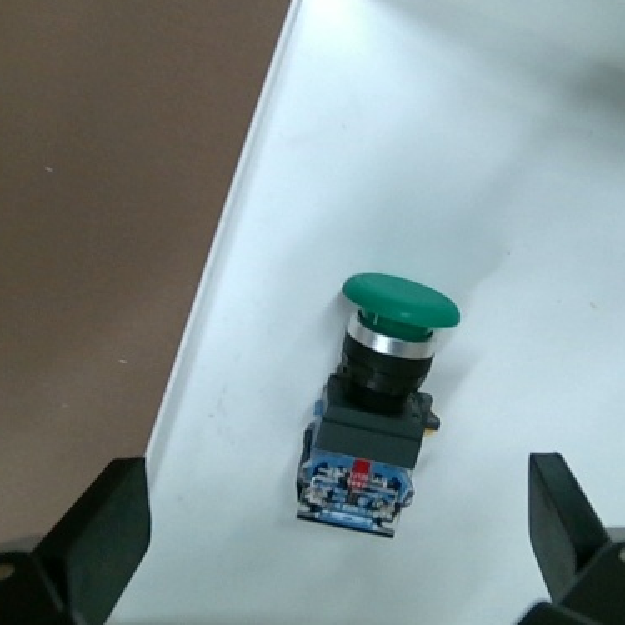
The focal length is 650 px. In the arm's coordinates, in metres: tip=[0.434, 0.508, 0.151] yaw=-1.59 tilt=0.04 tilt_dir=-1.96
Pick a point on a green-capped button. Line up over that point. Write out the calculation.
Green-capped button: at (380, 394)
Where the gripper would land: (340, 405)
Offset right in the image ≈ 0.013 m
Offset up in the image ≈ 0.002 m
Image right, in the arm's axes = (cos(yaw), sin(yaw)) = (cos(-1.59), sin(-1.59)) = (-0.019, -1.000)
Image up, in the arm's axes = (-sin(yaw), cos(yaw)) = (1.000, -0.019)
Move = offset right * image right + offset up * image up = 0.013 * (-0.019, -1.000) + 0.002 * (1.000, -0.019) = (0.002, -0.013) m
New position = tip + move = (0.434, 0.508) + (0.002, -0.013) = (0.436, 0.495) m
Length of the move = sqrt(0.002^2 + (-0.013)^2) = 0.013 m
Lined up before the move (within 0.02 m)? 0.013 < 0.02, so yes
